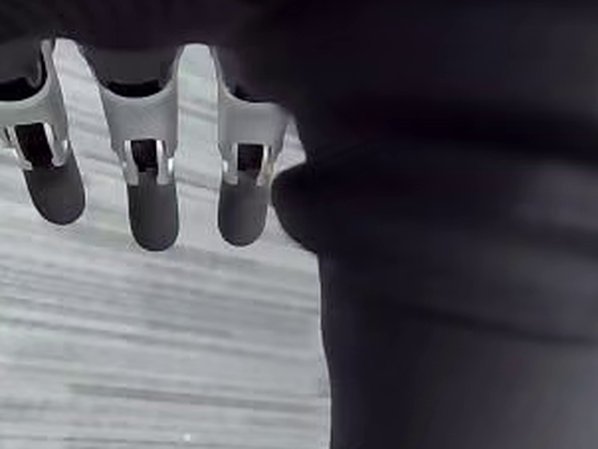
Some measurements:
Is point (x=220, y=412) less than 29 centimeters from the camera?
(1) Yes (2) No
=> (2) No
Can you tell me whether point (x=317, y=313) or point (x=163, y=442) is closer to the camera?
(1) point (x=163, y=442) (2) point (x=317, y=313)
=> (1) point (x=163, y=442)
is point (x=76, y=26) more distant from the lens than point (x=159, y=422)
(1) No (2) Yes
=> (1) No
